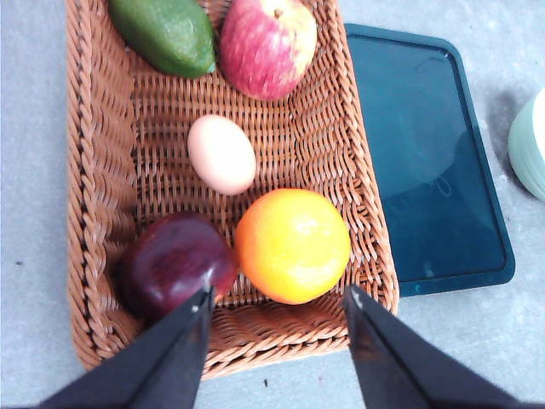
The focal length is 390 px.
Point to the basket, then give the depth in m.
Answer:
(102, 214), 0.223 m

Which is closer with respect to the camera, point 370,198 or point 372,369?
point 372,369

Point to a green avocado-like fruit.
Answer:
[166,34]

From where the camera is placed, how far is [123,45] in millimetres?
294

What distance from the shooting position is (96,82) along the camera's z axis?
0.238 metres

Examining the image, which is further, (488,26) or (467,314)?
(488,26)

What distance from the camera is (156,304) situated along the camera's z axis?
0.211m

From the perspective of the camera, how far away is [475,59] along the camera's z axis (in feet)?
1.520

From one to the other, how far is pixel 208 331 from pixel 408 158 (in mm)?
314

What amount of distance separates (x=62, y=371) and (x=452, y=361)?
0.796ft

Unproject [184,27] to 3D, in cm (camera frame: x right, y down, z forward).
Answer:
(-6.8, -12.1, 26.6)

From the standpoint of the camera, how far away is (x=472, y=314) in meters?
0.362

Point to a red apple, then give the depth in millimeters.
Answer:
(267, 48), 267 millimeters

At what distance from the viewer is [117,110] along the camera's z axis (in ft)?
0.858

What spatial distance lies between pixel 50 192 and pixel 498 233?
401 millimetres

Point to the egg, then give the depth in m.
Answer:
(220, 154), 0.261 m

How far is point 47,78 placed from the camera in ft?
0.931

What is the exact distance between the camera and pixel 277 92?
298 millimetres

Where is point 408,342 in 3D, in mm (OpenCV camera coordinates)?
(29, 32, 90)

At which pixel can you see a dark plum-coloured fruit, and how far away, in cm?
[175, 264], 21.0 cm

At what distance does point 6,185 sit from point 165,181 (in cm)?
10.0

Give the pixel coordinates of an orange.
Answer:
(292, 245)
